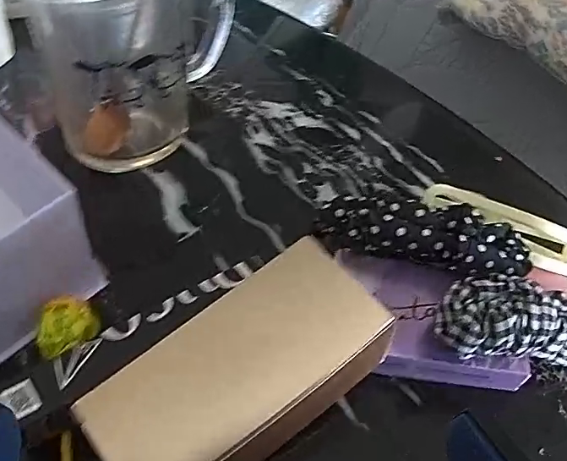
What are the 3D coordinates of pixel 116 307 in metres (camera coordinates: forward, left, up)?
(0.219, 0.073, -0.034)

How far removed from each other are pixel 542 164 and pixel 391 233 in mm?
312

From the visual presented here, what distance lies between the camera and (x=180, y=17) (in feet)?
0.75

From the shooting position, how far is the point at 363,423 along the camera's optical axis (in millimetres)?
192

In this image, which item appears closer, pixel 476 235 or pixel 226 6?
pixel 476 235

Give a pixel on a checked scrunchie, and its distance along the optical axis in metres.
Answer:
[526, 332], 0.183 metres

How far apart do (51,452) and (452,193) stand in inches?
8.88

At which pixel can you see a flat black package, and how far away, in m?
(104,353), 0.165 m

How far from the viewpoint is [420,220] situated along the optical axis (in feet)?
0.72

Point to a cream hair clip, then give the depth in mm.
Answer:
(535, 226), 232 mm

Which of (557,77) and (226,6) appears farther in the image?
(557,77)

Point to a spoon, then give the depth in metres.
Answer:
(107,131), 0.254 metres

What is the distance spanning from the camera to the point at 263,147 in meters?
0.30

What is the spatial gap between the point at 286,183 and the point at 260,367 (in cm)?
14.5

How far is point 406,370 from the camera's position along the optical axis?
7.97 inches

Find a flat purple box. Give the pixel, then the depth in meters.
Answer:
(444, 359), 0.198 meters

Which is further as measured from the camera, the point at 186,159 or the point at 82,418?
the point at 186,159

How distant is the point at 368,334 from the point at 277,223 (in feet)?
0.36

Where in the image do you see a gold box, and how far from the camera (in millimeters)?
(239, 374), 154 millimeters

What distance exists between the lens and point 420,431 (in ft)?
0.63

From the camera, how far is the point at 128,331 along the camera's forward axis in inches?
6.80

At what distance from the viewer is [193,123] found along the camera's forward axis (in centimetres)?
31.6

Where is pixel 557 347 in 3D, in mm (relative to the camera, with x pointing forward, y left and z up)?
(194, -117, -47)
